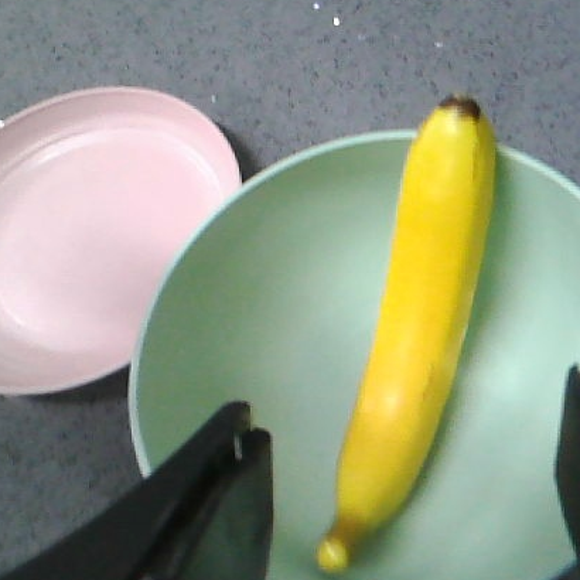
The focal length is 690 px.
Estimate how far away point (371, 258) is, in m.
0.347
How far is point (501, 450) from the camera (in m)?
0.312
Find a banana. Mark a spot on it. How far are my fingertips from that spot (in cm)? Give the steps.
Where the fingertips would meet: pixel (413, 447), depth: about 11.7 cm
Banana: pixel (449, 170), depth: about 26.9 cm
Ahead = object depth - fingertip depth = 26.9 - 11.7 = 15.2 cm
Right of the fingertips: about 1.8 cm
Down from the fingertips: about -6.5 cm
Distance = sqrt(ahead^2 + right^2 + down^2) = sqrt(15.2^2 + 1.8^2 + (-6.5)^2) = 16.6 cm
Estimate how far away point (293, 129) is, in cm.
43.5
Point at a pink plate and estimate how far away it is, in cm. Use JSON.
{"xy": [78, 195], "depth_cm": 42.8}
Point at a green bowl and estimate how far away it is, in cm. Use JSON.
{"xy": [263, 316], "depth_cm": 32.8}
